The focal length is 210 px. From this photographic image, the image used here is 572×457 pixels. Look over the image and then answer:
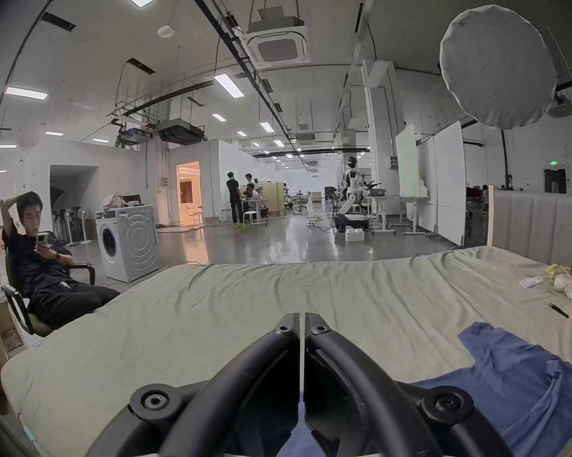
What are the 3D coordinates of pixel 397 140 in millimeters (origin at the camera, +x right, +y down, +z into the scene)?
(2487, -1985, 3996)

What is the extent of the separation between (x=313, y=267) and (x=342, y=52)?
6357mm

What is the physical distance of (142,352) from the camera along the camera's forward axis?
391 millimetres

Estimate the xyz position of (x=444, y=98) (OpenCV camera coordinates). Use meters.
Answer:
(5.956, -4.981, 5.398)

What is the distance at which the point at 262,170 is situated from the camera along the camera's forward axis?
7.921m

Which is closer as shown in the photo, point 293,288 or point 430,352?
point 430,352

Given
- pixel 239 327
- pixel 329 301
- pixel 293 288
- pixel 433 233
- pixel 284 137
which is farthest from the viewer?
pixel 284 137

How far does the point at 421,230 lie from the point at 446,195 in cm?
118.5

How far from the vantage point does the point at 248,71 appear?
366.8 cm

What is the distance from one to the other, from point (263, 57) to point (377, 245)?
3673 mm

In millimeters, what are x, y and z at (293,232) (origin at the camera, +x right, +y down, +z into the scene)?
(163, 91, 4674)

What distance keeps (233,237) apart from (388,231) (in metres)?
3.266

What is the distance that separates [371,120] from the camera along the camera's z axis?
545.5 cm

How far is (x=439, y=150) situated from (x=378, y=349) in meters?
3.505

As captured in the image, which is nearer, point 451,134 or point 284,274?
point 284,274

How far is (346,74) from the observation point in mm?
5393

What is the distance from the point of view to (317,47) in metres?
4.283

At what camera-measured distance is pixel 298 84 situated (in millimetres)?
6127

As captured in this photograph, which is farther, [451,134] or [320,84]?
[320,84]

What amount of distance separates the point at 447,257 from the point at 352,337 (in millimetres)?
779

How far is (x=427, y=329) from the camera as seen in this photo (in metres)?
0.413

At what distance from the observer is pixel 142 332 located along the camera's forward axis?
1.555 feet

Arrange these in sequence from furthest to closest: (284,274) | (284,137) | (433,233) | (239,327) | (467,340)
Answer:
1. (284,137)
2. (433,233)
3. (284,274)
4. (239,327)
5. (467,340)
